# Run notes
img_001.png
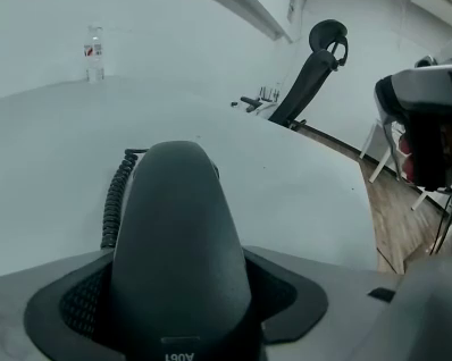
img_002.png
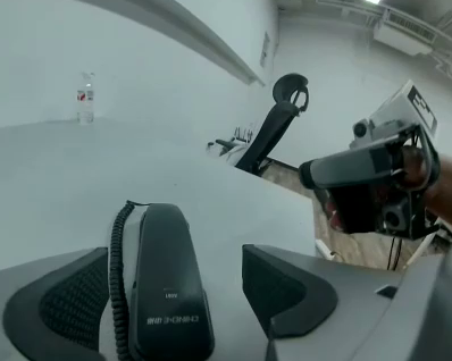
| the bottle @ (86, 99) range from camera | 478 millimetres. |
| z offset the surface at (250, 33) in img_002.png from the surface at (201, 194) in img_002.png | 1351 millimetres. |
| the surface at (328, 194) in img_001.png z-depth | 243 millimetres. |
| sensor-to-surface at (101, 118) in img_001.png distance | 248 millimetres. |
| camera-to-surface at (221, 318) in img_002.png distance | 153 millimetres. |
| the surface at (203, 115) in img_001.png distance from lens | 363 millimetres. |
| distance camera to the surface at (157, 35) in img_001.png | 690 millimetres. |
